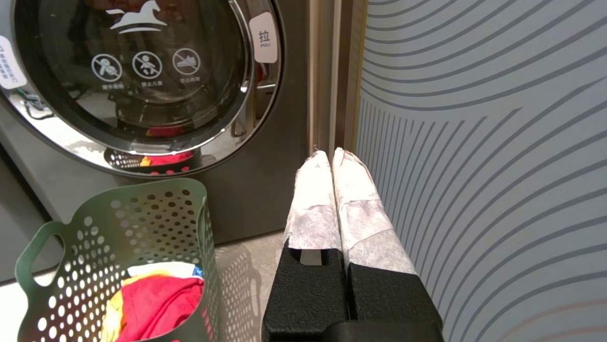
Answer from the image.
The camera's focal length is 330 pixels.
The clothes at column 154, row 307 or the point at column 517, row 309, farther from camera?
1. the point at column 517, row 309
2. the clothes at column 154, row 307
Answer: 2
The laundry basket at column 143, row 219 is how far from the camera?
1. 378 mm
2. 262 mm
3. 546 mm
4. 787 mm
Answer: 4
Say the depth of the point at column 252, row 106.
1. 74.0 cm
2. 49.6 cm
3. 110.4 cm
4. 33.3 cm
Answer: 1
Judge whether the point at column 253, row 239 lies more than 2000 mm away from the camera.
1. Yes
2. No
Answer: 2
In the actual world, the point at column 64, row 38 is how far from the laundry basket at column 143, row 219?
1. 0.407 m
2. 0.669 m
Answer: 1
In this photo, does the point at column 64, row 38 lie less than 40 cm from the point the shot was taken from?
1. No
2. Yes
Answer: 1
